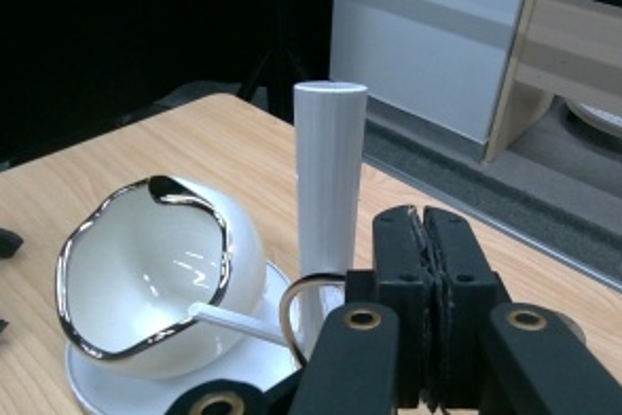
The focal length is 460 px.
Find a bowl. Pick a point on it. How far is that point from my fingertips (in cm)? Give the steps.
Where the fingertips would meet: at (411, 251), depth: about 11.2 cm
Bowl: at (163, 253), depth: about 35.1 cm
Forward = object depth - fingertip depth = 35.1 - 11.2 = 23.9 cm
Right of the fingertips: about -17.1 cm
Down from the fingertips: about 1.9 cm
Total distance = sqrt(forward^2 + right^2 + down^2) = sqrt(23.9^2 + (-17.1)^2 + 1.9^2) = 29.4 cm
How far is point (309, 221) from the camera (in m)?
0.15
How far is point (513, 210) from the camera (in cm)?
151.2
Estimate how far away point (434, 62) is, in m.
1.60
